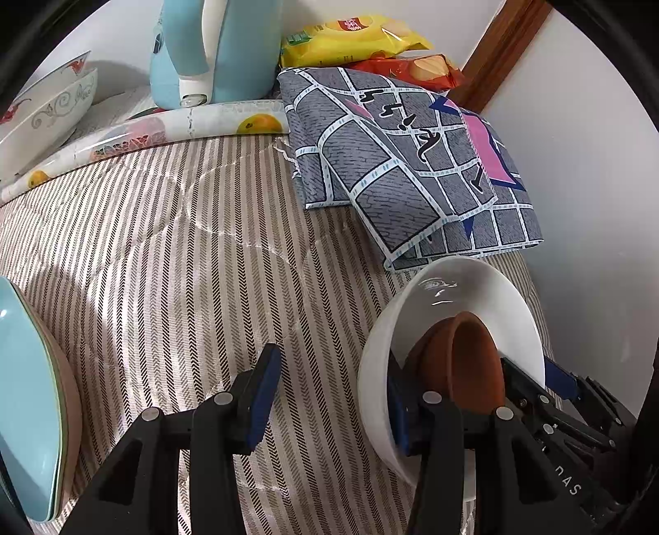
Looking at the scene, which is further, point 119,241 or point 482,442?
point 119,241

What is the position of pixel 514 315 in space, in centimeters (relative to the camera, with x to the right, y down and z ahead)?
(11.5, 1.8, 12.2)

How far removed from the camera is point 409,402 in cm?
7.5

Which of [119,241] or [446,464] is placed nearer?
[446,464]

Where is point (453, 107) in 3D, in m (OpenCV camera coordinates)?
(0.124, -0.174, 0.178)

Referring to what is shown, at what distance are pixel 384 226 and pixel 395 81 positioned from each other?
160mm

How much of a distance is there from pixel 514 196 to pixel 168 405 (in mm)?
348

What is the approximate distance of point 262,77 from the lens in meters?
0.184

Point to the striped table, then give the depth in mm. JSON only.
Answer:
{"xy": [185, 254], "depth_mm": 138}

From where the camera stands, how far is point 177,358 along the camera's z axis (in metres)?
0.114

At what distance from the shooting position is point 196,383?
0.367 ft

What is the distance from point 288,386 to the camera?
0.126 meters

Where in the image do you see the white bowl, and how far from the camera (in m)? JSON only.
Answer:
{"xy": [452, 296], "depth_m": 0.131}

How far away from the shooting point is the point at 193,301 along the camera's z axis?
5.06 inches

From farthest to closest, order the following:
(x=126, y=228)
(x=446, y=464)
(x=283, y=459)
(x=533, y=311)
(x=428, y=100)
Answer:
1. (x=533, y=311)
2. (x=428, y=100)
3. (x=126, y=228)
4. (x=283, y=459)
5. (x=446, y=464)

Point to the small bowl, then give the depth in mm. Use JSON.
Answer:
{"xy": [461, 362], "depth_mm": 123}

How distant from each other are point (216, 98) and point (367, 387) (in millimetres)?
254

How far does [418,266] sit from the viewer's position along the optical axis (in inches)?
7.02

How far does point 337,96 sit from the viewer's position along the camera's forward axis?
0.468ft

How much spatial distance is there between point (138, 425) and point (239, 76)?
0.868 feet
